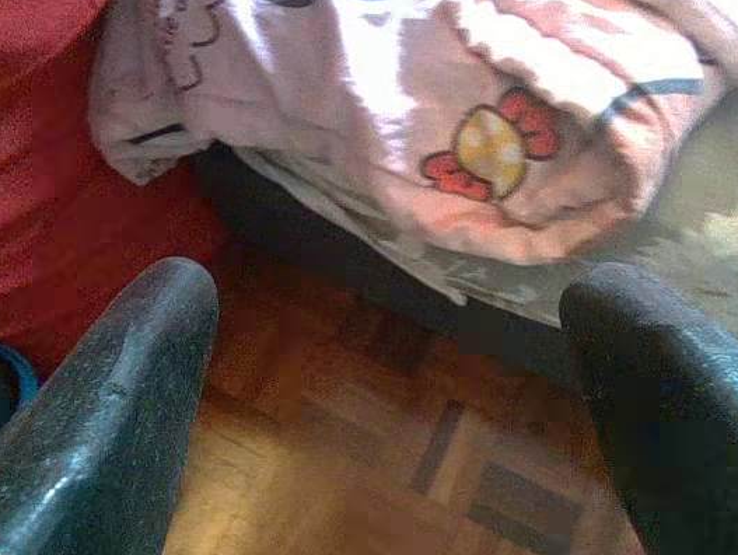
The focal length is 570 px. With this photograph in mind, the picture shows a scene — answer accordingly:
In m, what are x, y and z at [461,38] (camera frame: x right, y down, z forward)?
(0.065, -0.169, 0.394)

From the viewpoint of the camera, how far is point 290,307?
770mm

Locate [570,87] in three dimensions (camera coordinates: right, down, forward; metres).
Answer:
(0.127, -0.120, 0.354)

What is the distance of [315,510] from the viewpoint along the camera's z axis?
0.664m

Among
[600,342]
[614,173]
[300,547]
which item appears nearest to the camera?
[600,342]

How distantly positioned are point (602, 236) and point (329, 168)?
0.214 m

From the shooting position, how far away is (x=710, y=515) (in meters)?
0.066

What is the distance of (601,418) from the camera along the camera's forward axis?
0.090 meters

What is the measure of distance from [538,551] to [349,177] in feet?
1.604

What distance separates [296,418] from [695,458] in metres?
0.673

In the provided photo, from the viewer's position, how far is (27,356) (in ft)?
1.905

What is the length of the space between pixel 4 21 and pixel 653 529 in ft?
1.468

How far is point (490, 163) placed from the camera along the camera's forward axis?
404mm

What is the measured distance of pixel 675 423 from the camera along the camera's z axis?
7.1cm

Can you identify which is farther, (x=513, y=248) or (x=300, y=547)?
(x=300, y=547)

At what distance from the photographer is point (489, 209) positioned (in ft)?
1.363

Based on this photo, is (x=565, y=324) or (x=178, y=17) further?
(x=178, y=17)

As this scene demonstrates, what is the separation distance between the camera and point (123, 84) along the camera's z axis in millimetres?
497

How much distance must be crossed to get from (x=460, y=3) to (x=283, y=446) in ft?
1.739

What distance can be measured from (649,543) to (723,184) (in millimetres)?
388

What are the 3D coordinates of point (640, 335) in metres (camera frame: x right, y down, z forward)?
(0.037, 0.008, 0.078)

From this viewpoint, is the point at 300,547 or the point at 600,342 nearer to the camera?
the point at 600,342

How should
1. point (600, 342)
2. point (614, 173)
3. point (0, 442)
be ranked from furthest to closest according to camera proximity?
1. point (614, 173)
2. point (600, 342)
3. point (0, 442)
